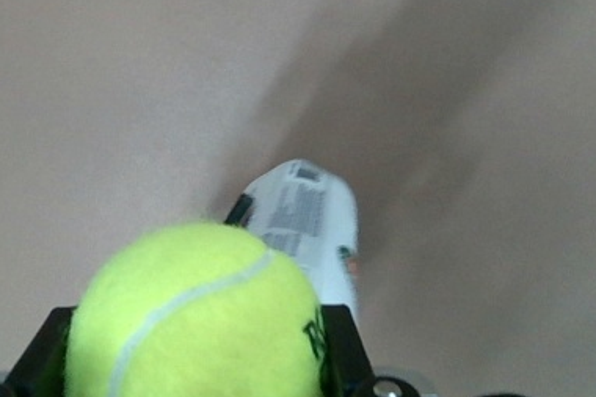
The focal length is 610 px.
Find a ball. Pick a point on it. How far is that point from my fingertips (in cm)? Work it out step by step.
Where the fingertips would meet: at (200, 330), depth ≈ 16.4 cm
Ball: at (201, 355), depth ≈ 12.0 cm
Ahead = object depth - fingertip depth = 12.0 - 16.4 = -4.4 cm
Right of the fingertips ≈ 0.3 cm
Down from the fingertips ≈ -1.1 cm
Straight-line distance = √(ahead² + right² + down²) = √((-4.4)² + 0.3² + (-1.1)²) = 4.5 cm
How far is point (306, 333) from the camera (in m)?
0.133
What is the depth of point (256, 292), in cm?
13.3
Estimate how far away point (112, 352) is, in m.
0.123
